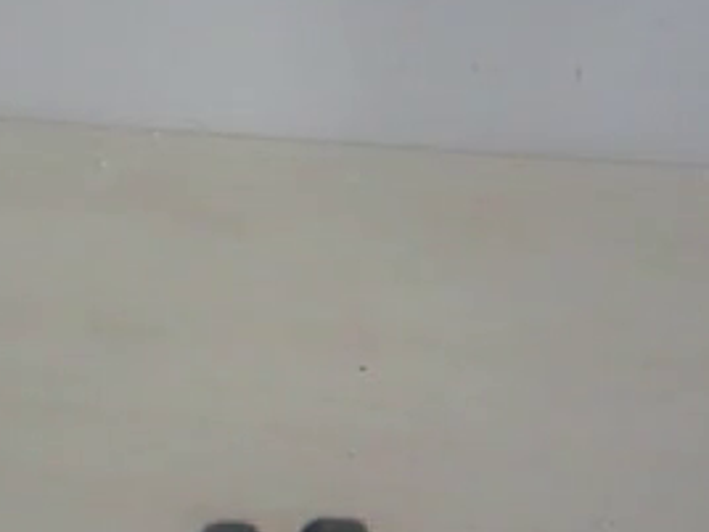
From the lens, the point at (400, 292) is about 559 millimetres away.
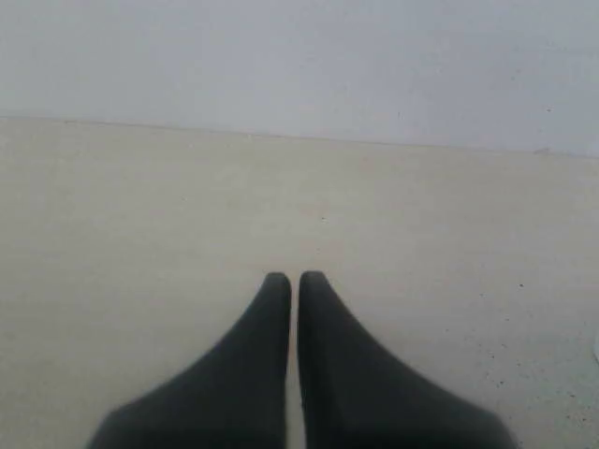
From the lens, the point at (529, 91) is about 637 millimetres away.
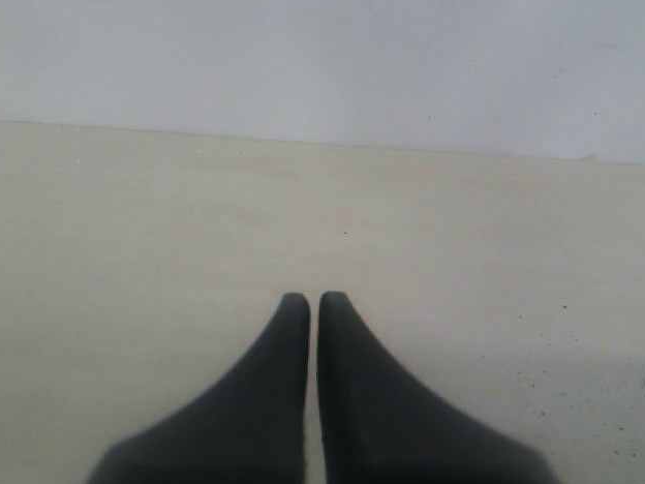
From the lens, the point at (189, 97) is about 654 millimetres away.
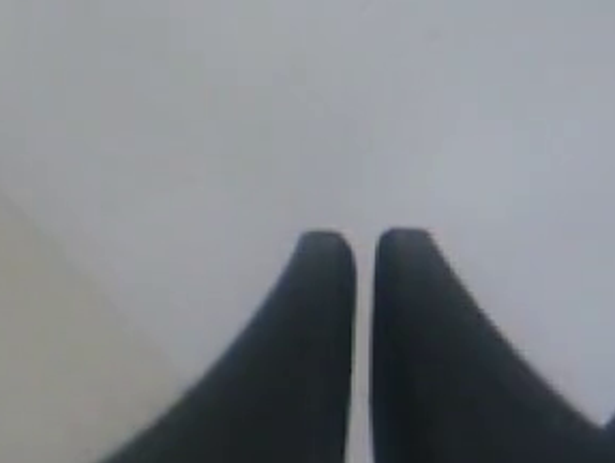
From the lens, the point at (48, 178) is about 704 millimetres away.
